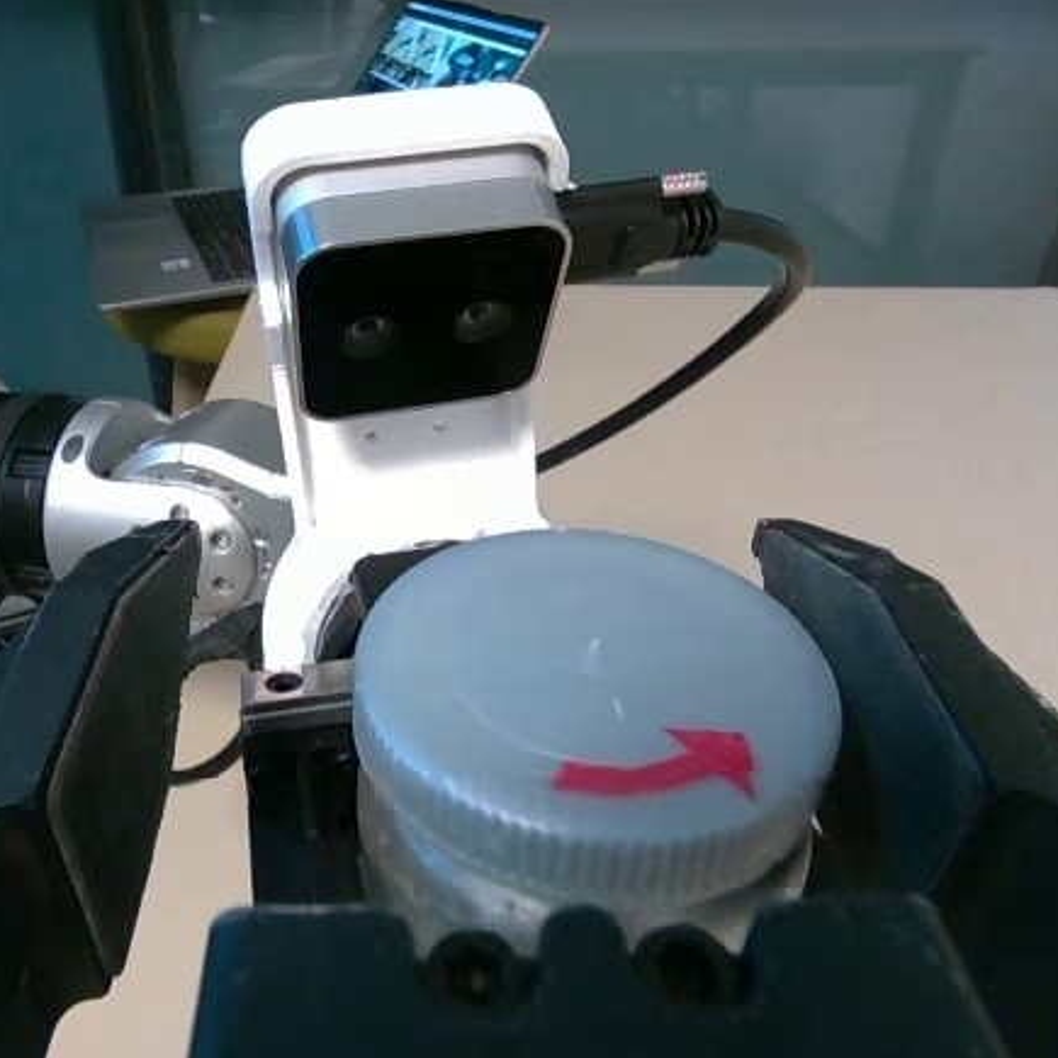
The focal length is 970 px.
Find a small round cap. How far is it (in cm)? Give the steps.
Location: (594, 711)
Endpoints: (356, 708), (838, 724)
Apparent size = sqrt((838 - 356)**2 + (724 - 708)**2) = 482 px
True size ~ 5.0 cm
Distance from the camera = focal length * true size / apparent size = 970 * 5.0 / 482 = 10.1 cm
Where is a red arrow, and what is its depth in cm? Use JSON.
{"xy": [713, 752], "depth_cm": 9.6}
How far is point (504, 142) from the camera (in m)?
0.153
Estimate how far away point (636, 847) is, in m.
0.088
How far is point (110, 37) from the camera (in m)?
1.115
